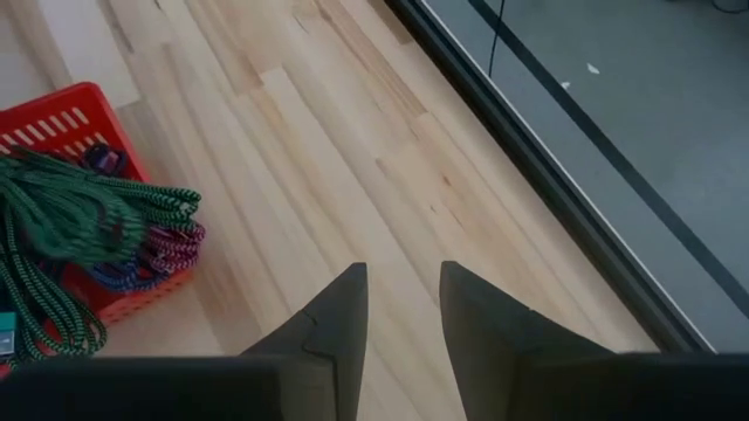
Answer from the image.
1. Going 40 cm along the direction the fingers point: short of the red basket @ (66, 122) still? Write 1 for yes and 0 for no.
0
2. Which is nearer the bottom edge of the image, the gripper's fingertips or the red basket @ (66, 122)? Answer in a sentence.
The gripper's fingertips are closer to the bottom edge than the red basket @ (66, 122).
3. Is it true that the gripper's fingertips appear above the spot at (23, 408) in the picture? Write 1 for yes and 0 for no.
1.
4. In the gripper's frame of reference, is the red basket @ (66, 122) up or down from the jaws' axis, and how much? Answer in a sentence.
The TCP, moving up or down in the tool frame to center on the red basket @ (66, 122), needs to go 24 mm up.
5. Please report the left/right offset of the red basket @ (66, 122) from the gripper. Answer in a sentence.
Relative to the jaws, the side-to-side position of the red basket @ (66, 122) is 220 mm left.
